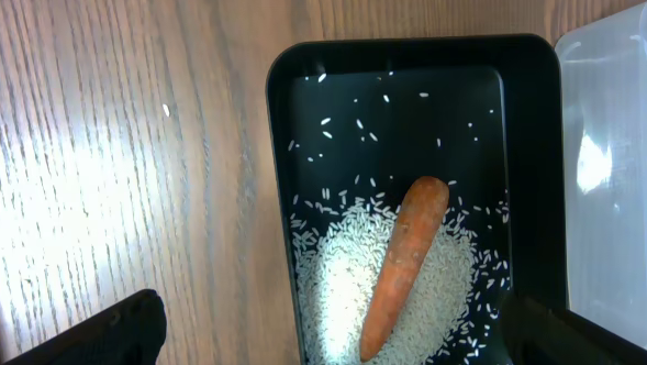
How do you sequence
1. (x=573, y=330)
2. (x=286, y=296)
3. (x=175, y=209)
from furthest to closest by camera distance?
(x=286, y=296) → (x=175, y=209) → (x=573, y=330)

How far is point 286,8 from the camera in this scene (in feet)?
0.73

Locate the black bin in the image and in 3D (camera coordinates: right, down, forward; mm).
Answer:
(525, 113), at (141, -48, 245)

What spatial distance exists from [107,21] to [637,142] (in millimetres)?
325

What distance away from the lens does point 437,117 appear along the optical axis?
0.813ft

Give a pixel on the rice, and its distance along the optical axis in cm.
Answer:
(337,301), 24.2 cm

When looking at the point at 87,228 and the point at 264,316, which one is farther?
the point at 264,316

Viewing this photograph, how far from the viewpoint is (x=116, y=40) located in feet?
0.66

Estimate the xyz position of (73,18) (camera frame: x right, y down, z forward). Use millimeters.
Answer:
(-138, -90, 196)

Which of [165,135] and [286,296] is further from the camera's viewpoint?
[286,296]

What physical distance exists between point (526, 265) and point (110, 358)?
0.901 feet

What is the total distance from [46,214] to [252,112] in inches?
5.10

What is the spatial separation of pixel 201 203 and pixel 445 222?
0.17 m

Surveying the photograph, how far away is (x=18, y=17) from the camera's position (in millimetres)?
190

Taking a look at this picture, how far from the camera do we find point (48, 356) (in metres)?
0.07

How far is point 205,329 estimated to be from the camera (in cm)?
22.8

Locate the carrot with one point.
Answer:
[402, 262]

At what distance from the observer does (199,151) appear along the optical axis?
218mm

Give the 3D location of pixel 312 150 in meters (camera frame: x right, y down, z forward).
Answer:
(-0.007, -0.021, 0.228)

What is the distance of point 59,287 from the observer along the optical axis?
8.13 inches
